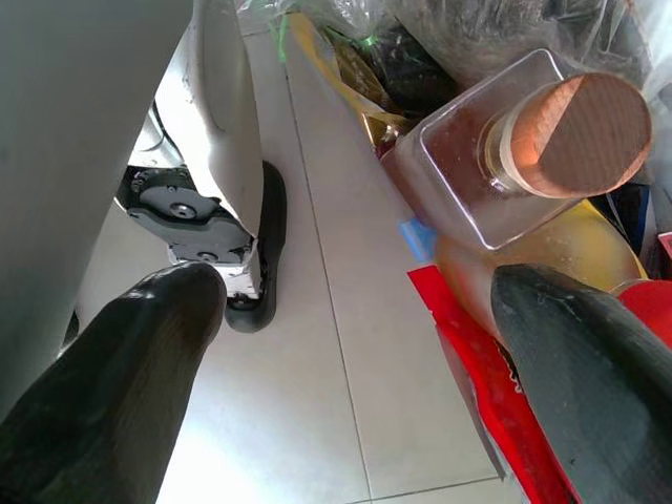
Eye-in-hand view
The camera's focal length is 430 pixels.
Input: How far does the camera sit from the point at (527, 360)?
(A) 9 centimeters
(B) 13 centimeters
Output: A
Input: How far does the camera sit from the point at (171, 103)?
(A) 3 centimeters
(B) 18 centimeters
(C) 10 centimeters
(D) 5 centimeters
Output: B
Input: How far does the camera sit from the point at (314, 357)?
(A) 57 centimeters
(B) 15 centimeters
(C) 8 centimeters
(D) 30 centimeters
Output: A
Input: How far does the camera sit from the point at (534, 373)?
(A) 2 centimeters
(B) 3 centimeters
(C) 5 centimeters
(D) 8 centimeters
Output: D
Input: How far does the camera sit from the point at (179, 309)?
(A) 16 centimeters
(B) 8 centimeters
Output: B
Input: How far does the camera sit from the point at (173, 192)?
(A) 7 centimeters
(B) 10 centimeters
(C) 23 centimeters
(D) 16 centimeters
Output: C
